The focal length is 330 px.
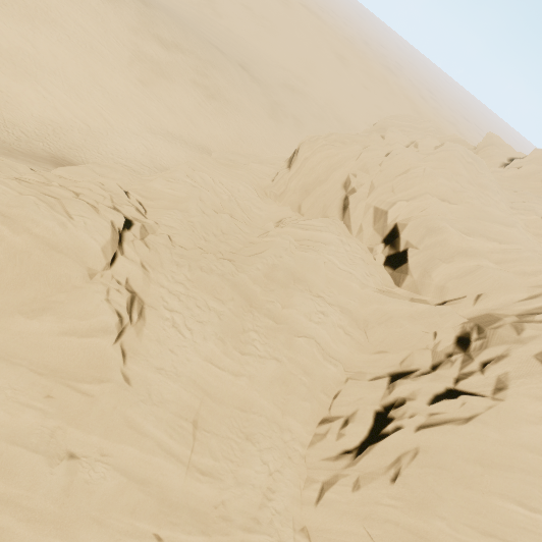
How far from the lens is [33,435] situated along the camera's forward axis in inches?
348

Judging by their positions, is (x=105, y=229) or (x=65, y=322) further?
(x=105, y=229)

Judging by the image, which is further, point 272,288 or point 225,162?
point 225,162

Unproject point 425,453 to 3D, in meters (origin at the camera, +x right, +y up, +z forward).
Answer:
(5.50, -6.56, 11.62)

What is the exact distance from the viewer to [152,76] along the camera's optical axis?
40377 millimetres

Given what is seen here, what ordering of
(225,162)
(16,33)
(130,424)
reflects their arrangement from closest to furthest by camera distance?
(130,424) < (225,162) < (16,33)

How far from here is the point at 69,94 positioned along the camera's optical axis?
32.4 metres

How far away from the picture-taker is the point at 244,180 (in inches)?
967

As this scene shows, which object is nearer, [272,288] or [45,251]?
[45,251]

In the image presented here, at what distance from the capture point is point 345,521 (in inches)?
453

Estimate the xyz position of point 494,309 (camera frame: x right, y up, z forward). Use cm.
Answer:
(1015, -178, 1522)

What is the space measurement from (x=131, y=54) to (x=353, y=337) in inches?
1679

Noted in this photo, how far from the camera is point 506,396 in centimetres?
1230

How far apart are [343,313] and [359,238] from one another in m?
6.11

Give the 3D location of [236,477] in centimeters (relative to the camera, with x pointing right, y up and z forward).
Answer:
(-126, -759, 1160)

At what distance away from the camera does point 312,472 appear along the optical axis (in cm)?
1319

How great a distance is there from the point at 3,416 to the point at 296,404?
34.4 ft

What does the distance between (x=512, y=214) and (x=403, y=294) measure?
7342 millimetres

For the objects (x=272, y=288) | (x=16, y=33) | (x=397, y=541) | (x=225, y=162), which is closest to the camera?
(x=397, y=541)

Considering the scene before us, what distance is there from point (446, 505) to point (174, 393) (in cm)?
990

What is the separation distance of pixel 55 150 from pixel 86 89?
377 inches

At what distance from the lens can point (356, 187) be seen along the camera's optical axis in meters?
20.2

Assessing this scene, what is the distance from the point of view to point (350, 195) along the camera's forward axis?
20248 mm
